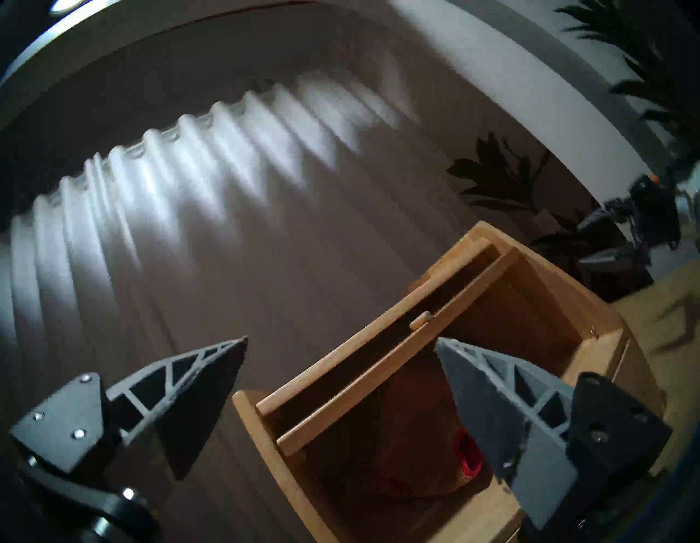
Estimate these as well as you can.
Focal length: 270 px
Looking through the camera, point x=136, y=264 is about 110 cm away.
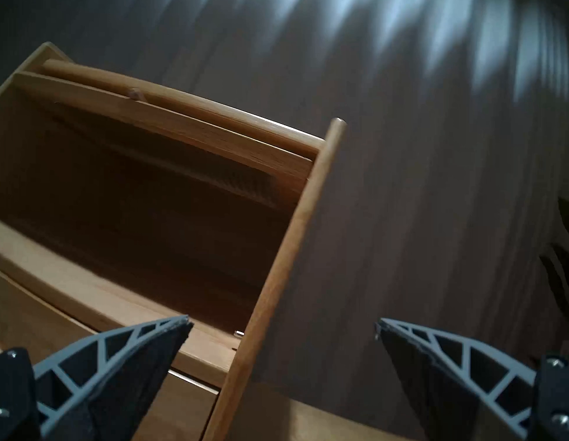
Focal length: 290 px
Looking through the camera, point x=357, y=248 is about 106 cm away.
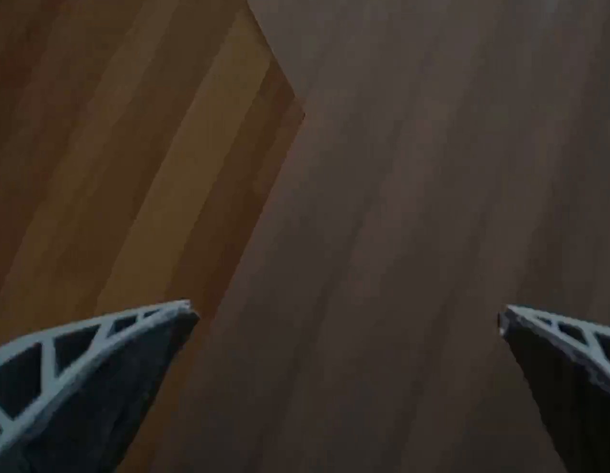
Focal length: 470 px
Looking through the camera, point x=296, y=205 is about 99 cm away.
